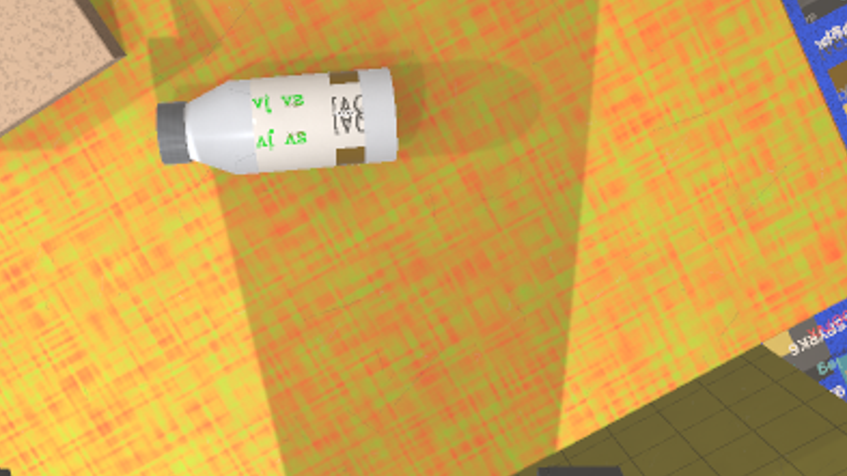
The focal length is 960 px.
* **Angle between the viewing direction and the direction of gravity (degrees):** 15
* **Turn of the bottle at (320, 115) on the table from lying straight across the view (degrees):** 4
